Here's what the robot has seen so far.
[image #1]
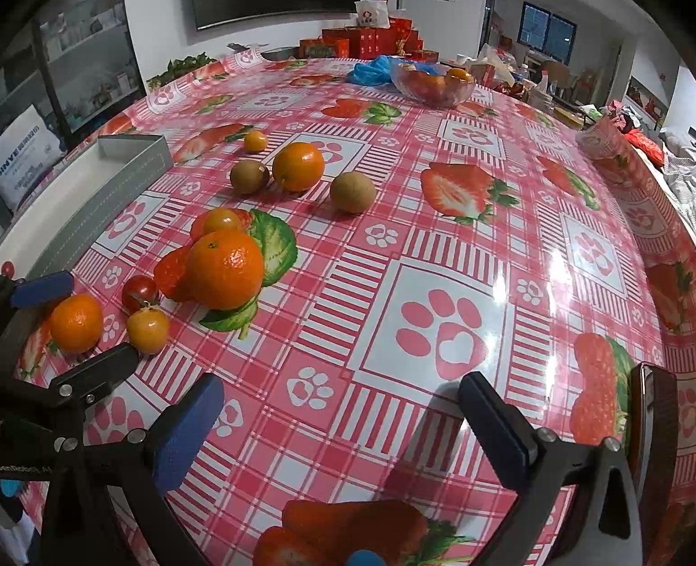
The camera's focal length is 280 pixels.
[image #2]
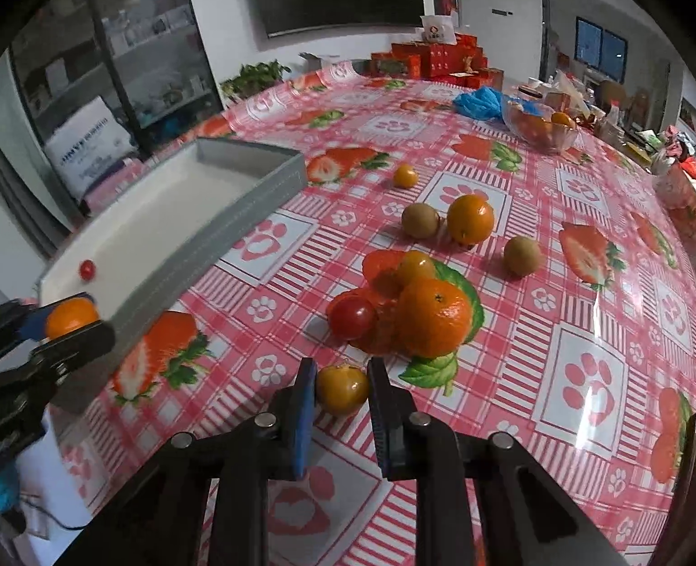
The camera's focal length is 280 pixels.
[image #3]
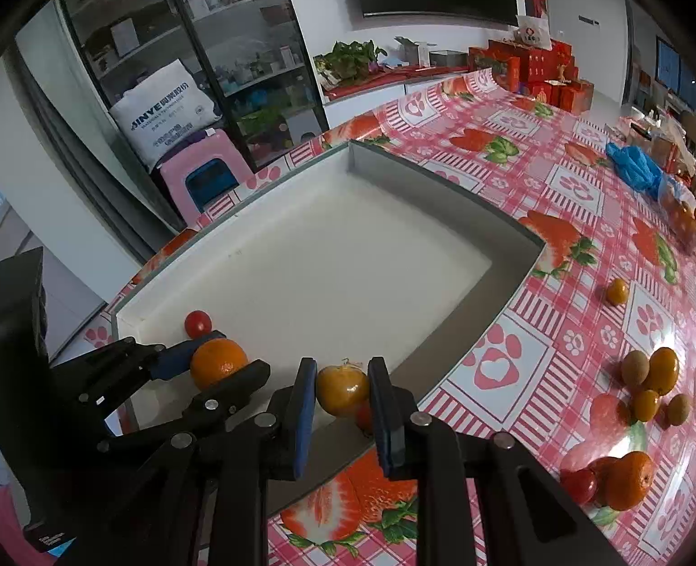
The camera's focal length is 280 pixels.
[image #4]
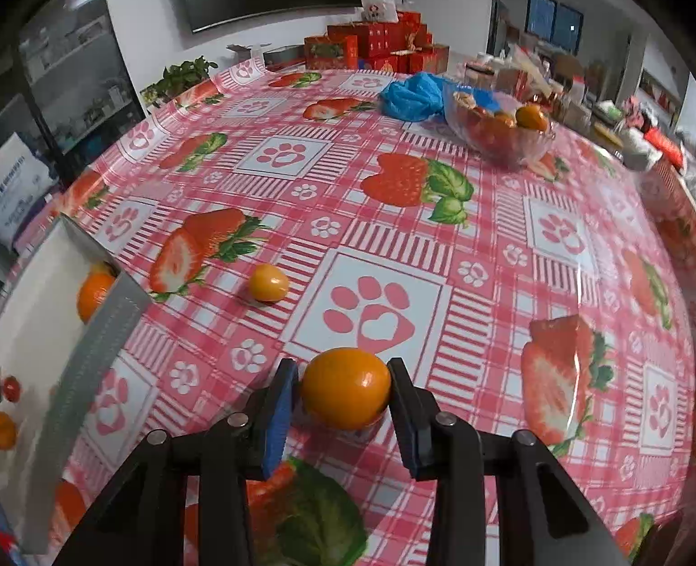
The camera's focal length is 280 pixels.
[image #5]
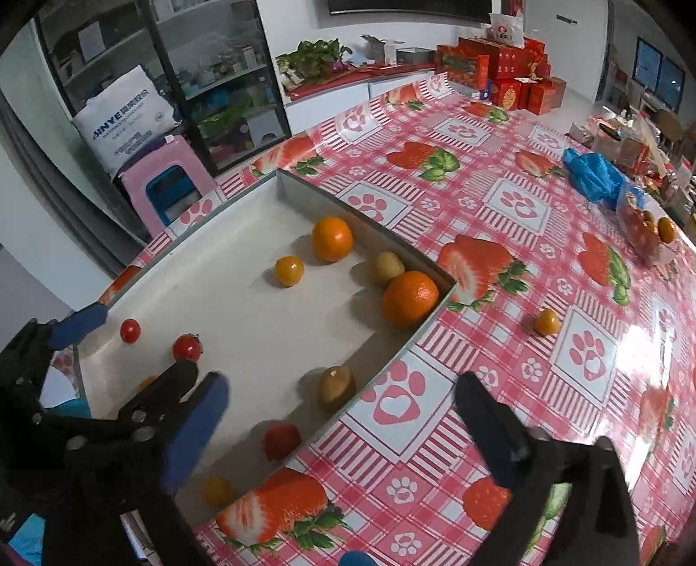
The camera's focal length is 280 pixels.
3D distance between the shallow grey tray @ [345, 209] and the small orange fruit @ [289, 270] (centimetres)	7
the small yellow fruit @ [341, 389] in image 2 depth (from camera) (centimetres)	11
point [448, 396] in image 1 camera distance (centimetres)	11
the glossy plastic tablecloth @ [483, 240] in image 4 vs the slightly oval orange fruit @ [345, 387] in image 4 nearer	slightly oval orange fruit
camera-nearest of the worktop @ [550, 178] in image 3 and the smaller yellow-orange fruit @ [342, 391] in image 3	smaller yellow-orange fruit
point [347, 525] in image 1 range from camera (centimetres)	8
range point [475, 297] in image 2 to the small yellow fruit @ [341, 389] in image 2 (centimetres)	10
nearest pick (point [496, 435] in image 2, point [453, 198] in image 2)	point [496, 435] in image 2
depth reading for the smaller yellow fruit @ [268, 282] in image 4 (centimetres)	14
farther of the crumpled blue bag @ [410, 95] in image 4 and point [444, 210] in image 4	crumpled blue bag @ [410, 95] in image 4
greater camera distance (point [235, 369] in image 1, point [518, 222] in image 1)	point [518, 222] in image 1
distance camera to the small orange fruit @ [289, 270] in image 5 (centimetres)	21
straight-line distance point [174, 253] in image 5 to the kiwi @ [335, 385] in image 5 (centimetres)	20
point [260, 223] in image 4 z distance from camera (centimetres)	18
